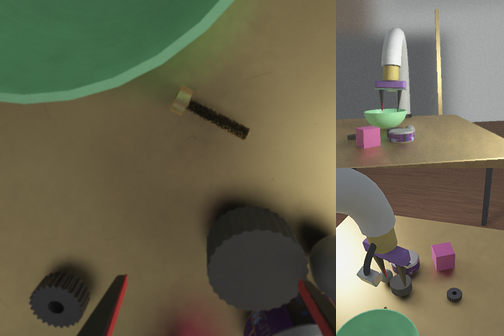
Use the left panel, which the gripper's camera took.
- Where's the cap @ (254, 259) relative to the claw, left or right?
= right
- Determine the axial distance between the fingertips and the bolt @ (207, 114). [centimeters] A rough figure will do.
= 7
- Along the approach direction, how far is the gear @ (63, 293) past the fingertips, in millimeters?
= 81
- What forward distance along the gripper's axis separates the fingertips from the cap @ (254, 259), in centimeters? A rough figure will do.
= 6
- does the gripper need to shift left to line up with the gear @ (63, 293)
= yes
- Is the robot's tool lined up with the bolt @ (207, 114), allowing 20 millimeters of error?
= no
